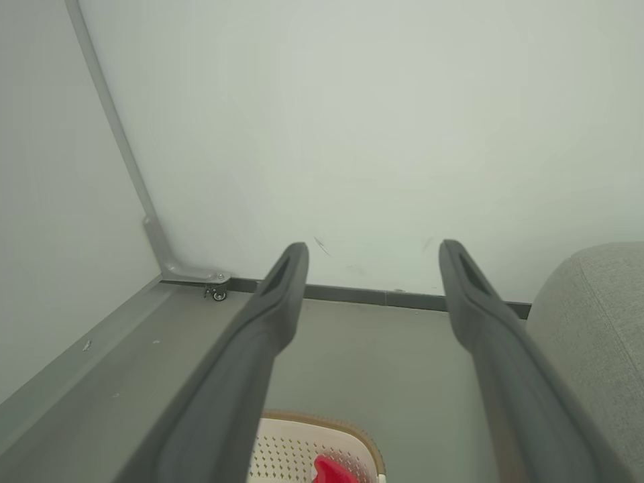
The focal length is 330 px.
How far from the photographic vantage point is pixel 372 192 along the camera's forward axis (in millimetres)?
747

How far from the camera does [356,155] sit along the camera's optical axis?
2.365 ft

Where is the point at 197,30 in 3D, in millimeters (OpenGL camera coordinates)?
(-251, 429, -728)

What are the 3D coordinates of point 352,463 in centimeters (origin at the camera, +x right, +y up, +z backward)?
(4.3, -31.5, -44.3)

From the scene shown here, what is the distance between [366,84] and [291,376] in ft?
2.055

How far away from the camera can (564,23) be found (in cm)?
49.1

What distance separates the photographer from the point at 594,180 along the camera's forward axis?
57.1cm

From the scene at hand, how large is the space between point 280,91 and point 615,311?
68.4 cm

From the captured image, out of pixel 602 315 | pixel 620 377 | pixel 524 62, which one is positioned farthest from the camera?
pixel 524 62

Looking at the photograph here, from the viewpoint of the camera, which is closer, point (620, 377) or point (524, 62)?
point (620, 377)

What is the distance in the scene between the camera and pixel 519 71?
54.4 cm

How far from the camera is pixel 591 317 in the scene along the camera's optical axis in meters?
0.322

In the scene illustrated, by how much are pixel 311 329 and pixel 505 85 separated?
672 mm

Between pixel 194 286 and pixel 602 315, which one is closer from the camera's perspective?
pixel 602 315

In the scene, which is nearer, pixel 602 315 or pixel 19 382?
pixel 602 315

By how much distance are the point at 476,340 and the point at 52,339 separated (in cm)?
93.8

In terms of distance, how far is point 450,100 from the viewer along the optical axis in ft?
1.988

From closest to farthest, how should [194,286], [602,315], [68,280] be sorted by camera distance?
[602,315]
[68,280]
[194,286]

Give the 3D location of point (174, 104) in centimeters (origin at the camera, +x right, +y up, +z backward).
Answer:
(-34.0, 31.6, -82.8)

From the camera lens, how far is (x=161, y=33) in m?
0.758

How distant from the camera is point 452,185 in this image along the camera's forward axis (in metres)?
0.674

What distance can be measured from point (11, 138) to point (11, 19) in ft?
0.771

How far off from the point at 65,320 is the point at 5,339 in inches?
4.57
